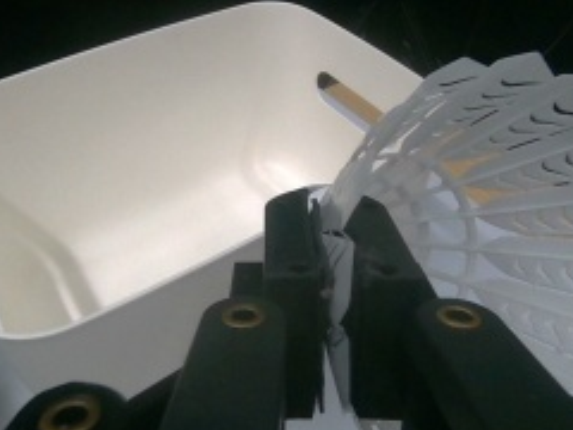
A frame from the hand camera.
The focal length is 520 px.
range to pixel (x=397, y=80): 316 mm
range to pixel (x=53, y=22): 1136 mm
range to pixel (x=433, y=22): 1445 mm
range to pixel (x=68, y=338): 189 mm
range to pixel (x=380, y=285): 79 mm
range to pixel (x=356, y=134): 368 mm
